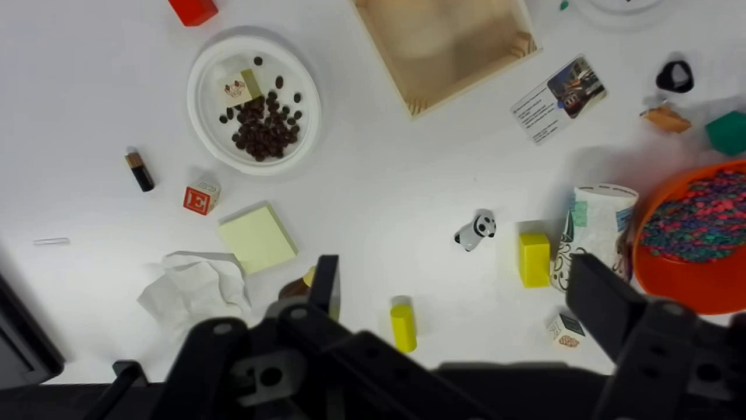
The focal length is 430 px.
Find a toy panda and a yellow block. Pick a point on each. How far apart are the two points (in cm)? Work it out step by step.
Toy panda: pixel (475, 233), depth ≈ 52.4 cm
Yellow block: pixel (534, 259), depth ≈ 49.8 cm
Offset in the image plane ≈ 6.9 cm
Depth offset = 52.4 - 49.8 = 2.6 cm
Straight-line distance = sqrt(offset in the image plane^2 + depth offset^2) = sqrt(6.9^2 + 2.6^2) = 7.4 cm
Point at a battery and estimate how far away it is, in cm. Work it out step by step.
Pixel: (139, 171)
Opposite edges: (129, 150), (150, 190)
Span in the image = sqrt((150 - 129)^2 + (190 - 150)^2) = 45 px
Actual span ≈ 5.4 cm
Depth = focal length * actual span / span in the image = 430 * 5.4 / 45 = 51.6 cm
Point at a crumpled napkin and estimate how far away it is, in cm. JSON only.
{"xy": [194, 288], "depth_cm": 60.3}
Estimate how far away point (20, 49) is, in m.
0.490
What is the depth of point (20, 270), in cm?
64.3
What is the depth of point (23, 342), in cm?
66.9
